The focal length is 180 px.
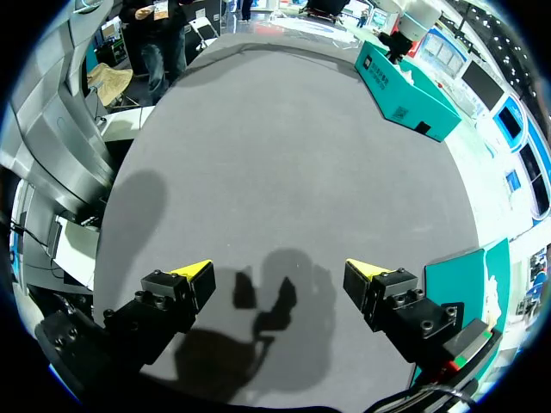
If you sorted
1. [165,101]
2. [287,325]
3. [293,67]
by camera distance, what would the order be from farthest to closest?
[293,67] → [165,101] → [287,325]

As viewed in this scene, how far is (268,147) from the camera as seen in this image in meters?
0.320

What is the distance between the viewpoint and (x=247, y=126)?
337mm

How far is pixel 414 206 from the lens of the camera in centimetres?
30.9

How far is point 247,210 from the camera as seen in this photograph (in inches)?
10.47

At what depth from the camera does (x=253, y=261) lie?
0.236 m

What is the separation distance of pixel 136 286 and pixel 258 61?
66.8 cm

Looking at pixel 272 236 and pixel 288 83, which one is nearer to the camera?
pixel 272 236

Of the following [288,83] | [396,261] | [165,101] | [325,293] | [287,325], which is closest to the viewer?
[287,325]

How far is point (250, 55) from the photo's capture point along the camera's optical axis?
0.496 m

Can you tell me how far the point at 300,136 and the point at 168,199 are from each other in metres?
0.266

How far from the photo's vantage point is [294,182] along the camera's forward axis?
295 millimetres

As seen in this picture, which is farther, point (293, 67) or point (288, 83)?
point (293, 67)

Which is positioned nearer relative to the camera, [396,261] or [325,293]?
[325,293]

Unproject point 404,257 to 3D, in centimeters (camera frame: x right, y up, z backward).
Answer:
(22.4, -10.8, -26.0)

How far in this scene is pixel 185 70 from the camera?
42.7 centimetres

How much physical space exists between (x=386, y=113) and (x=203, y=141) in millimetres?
478

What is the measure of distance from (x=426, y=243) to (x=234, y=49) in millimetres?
856

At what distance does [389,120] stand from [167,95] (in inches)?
24.55

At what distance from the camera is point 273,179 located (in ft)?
0.961

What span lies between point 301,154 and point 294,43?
0.700 meters

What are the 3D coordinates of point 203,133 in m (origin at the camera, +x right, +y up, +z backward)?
(-0.146, 0.124, -0.317)

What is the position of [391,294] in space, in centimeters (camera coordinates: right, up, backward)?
(4.9, -4.3, -6.1)
